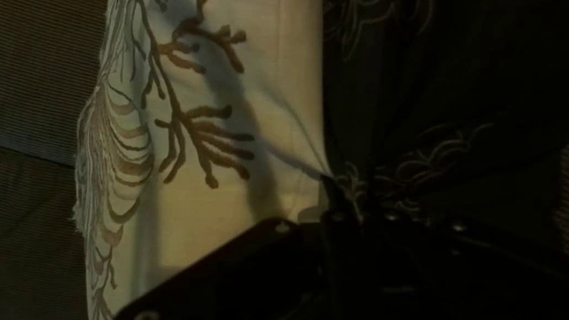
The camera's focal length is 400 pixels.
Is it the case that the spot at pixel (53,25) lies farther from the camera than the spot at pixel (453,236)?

Yep.

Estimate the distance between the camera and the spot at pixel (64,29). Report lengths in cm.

60.1 cm.

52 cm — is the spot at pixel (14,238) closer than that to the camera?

Nope.

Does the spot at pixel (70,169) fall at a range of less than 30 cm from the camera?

Nope.

